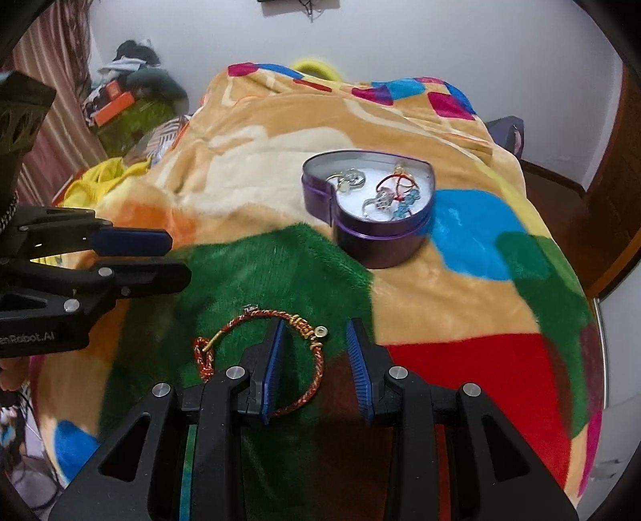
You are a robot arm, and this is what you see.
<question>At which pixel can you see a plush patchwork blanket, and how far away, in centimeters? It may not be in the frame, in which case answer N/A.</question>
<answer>(472, 281), 13 cm</answer>
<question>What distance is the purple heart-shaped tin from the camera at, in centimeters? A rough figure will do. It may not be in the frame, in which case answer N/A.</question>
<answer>16</answer>
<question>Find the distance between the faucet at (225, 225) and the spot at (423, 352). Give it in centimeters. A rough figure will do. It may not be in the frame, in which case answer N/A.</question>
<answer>N/A</answer>
